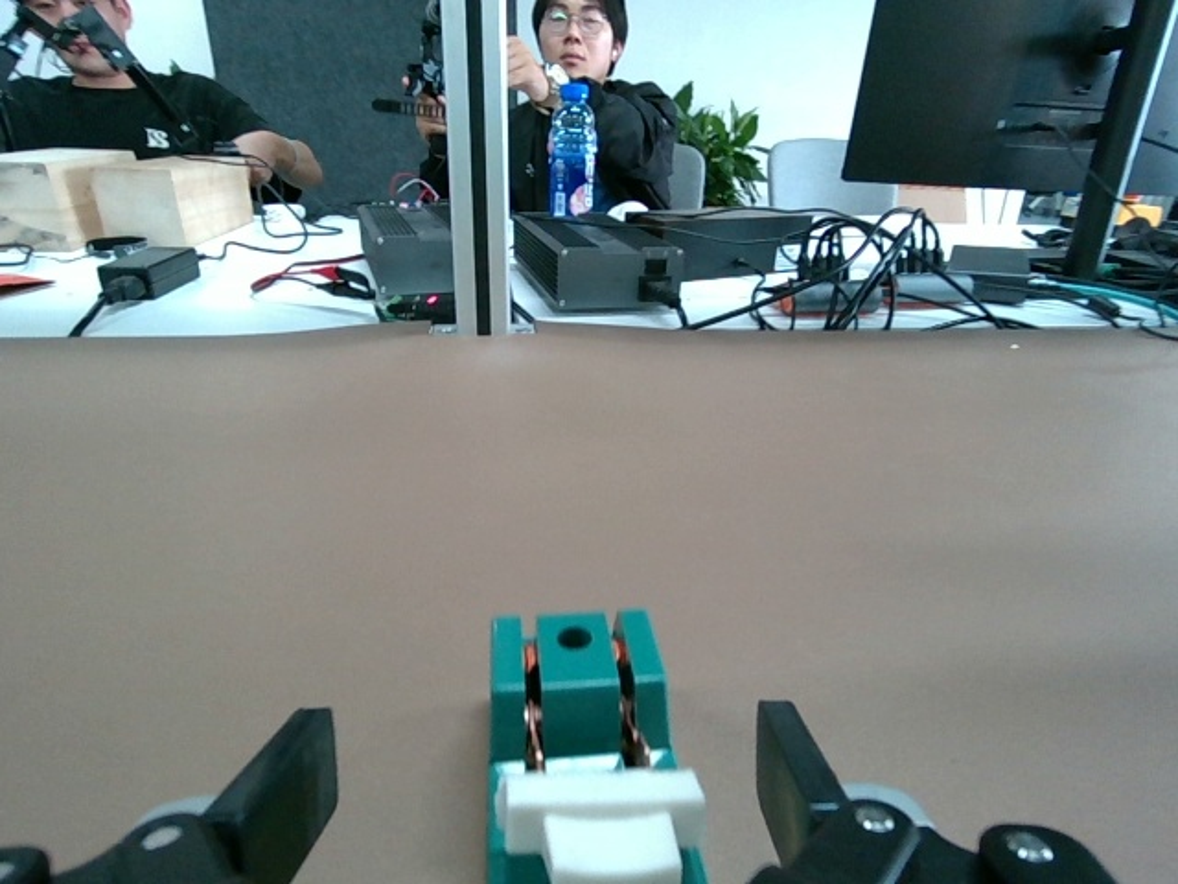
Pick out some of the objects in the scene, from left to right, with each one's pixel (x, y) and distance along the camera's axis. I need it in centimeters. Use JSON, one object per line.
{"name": "light wooden block", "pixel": [46, 197], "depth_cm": 78.5}
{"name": "black power supply box", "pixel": [161, 271], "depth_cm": 64.7}
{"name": "light wooden block", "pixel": [170, 201], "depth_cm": 82.1}
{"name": "blue plastic water bottle", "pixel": [573, 144], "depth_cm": 95.1}
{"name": "green electrical connector", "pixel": [586, 783], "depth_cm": 12.8}
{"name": "black power supply box", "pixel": [713, 242], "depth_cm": 77.2}
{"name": "black computer monitor", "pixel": [1016, 94], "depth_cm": 76.8}

